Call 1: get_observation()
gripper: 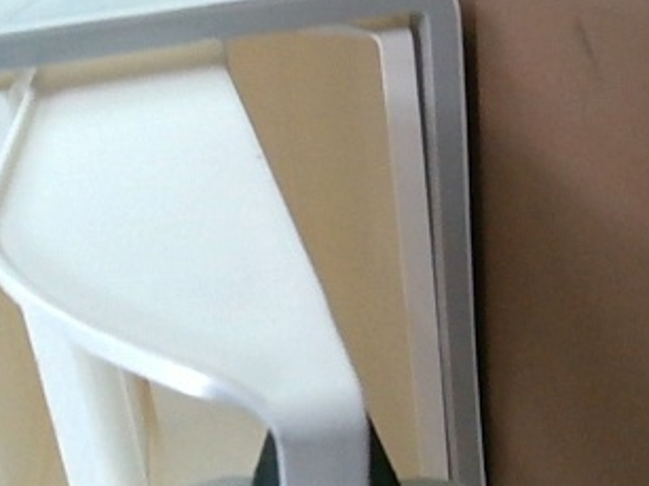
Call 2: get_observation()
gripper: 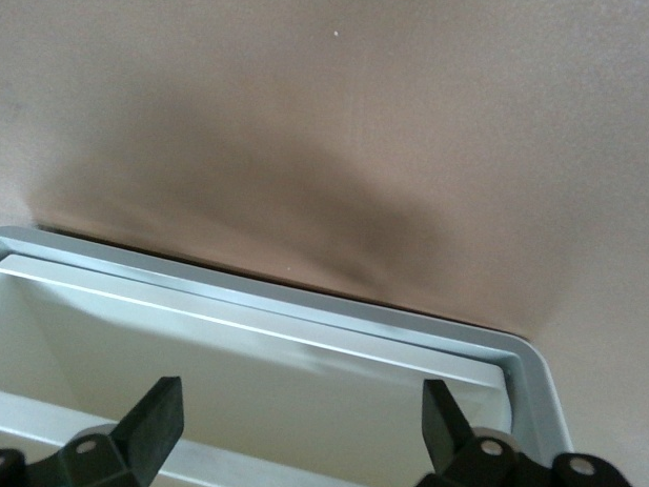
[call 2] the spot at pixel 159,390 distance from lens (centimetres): 13.6
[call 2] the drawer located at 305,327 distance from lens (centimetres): 19.1
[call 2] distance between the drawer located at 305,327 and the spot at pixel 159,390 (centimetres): 7.2
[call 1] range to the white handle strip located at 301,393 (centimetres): 11.9
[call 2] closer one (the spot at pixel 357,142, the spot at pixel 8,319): spot at pixel 357,142
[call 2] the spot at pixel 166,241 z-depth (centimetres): 20.7
